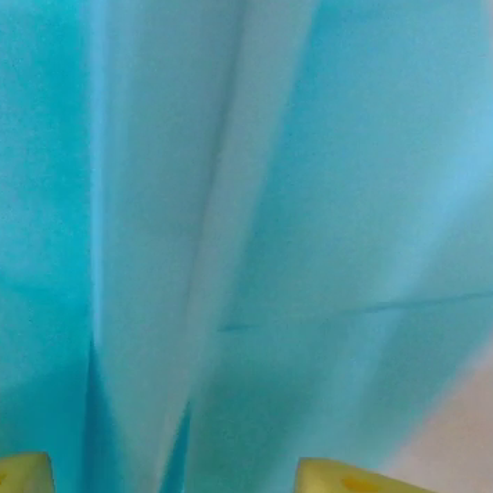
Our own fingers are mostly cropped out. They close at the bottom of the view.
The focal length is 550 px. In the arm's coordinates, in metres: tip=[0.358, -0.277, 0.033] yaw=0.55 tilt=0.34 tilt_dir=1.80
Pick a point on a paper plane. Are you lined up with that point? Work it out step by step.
Paper plane: at (153, 197)
Going straight down, the gripper lands at: (164, 442)
Gap right in the picture ≈ -0.003 m
Gap up in the picture ≈ 0.049 m
Picture right, in the arm's axes = (cos(yaw), sin(yaw)) = (cos(0.55), sin(0.55)) = (0.853, 0.523)
Picture up, in the arm's axes = (-sin(yaw), cos(yaw)) = (-0.523, 0.853)
Move = gap right × picture right + gap up × picture up = -0.003 × (0.853, 0.523) + 0.049 × (-0.523, 0.853) = (-0.028, 0.040) m
Target = tip + move = (0.358, -0.277) + (-0.028, 0.040) = (0.330, -0.237) m
Distance to move = √((-0.028)² + 0.040²) = 0.049 m
Lined up (within 0.02 m)? 0.049 ≥ 0.02, so no
